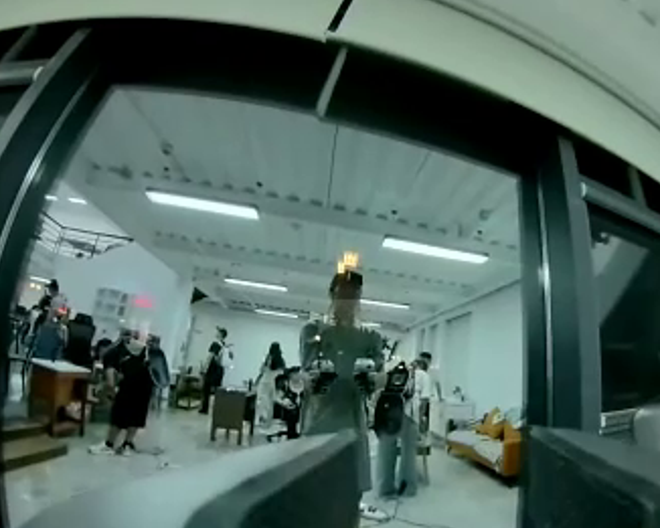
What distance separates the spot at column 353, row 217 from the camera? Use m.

3.32 m.

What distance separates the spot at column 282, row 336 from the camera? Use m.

5.28 m.

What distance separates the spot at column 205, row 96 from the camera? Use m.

1.07 m.

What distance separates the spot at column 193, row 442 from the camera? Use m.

3.79 m.

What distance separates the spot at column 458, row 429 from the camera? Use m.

4.03 m.

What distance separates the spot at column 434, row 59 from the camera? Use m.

0.77 m.

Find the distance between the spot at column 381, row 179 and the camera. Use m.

2.66 m.

